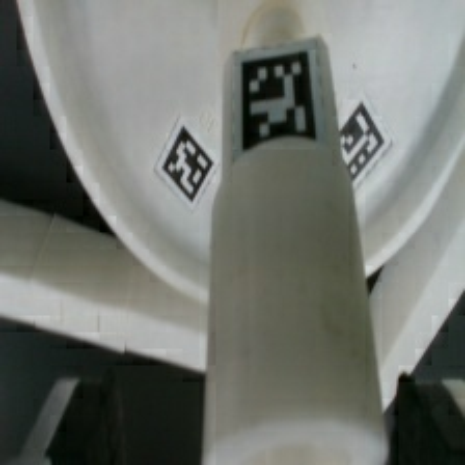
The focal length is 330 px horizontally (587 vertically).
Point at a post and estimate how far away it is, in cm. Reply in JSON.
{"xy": [291, 270], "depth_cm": 7.1}
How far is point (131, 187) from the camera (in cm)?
17.4
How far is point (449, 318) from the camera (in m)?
0.22
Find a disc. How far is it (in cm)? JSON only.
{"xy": [125, 104], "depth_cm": 15.9}
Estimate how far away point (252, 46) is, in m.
0.12
